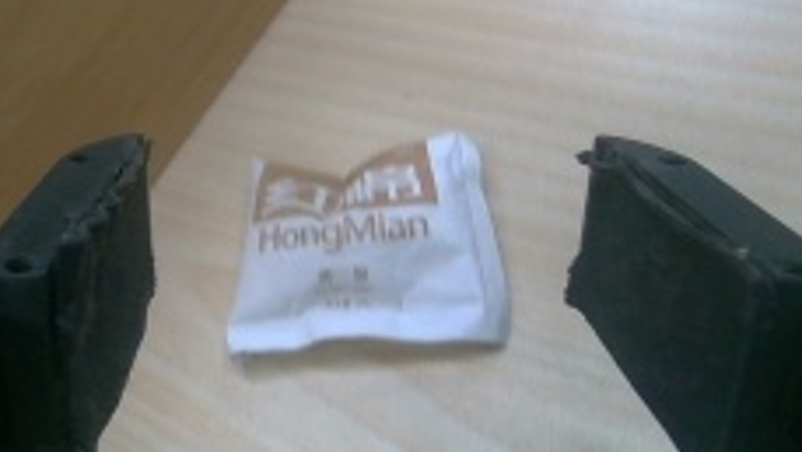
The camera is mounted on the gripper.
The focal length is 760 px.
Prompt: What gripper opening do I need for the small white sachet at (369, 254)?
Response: 5.3 centimeters

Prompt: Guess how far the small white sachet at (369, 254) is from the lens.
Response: 15.8 centimeters

